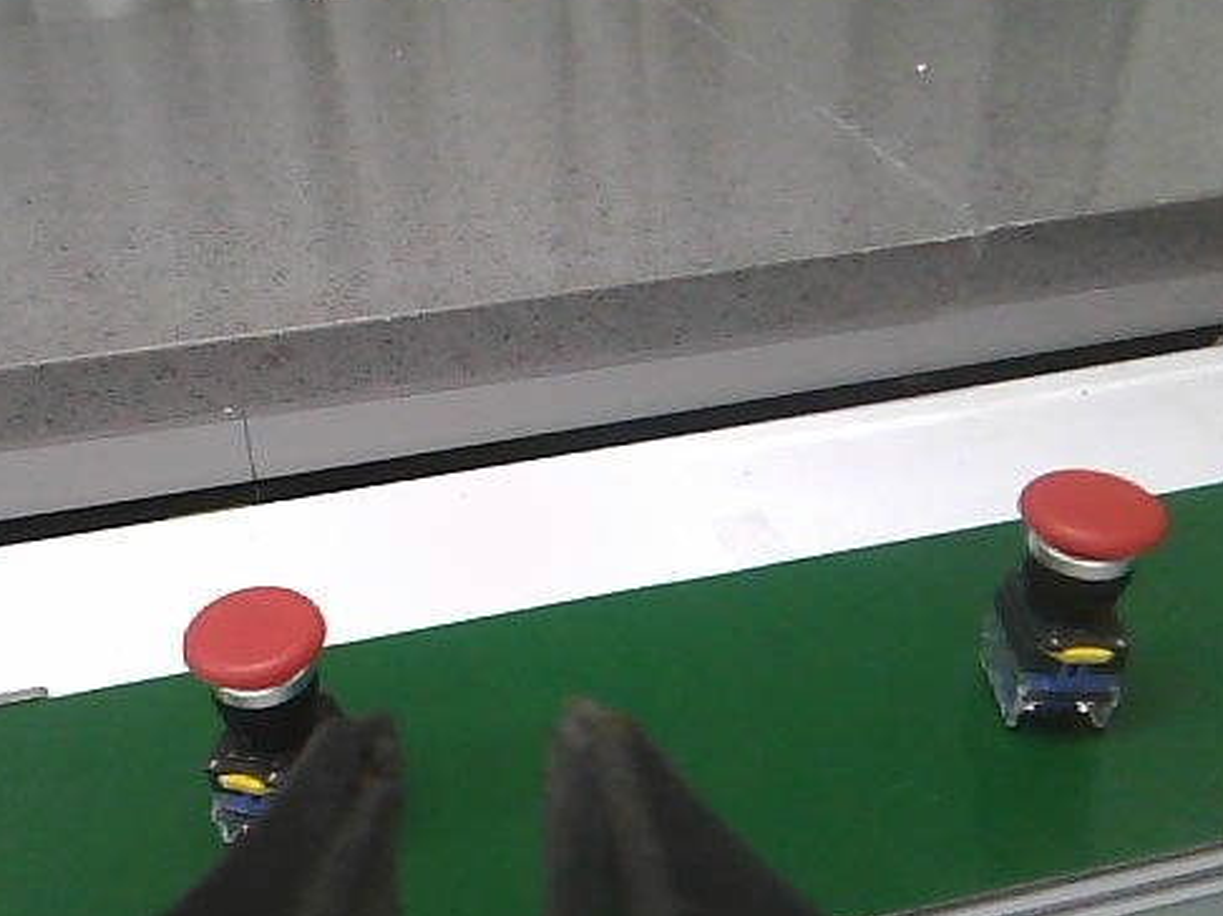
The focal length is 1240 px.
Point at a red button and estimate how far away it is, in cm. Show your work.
Pixel: (255, 640)
Endpoints: (184, 639), (323, 639)
Size in pixels = 323 - 184 = 139 px
True size ≈ 3.5 cm
Depth = focal length × true size / size in pixels = 1240 × 3.5 / 139 = 31.2 cm
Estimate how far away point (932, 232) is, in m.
0.616
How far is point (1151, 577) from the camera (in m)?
0.440
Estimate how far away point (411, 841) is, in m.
0.365
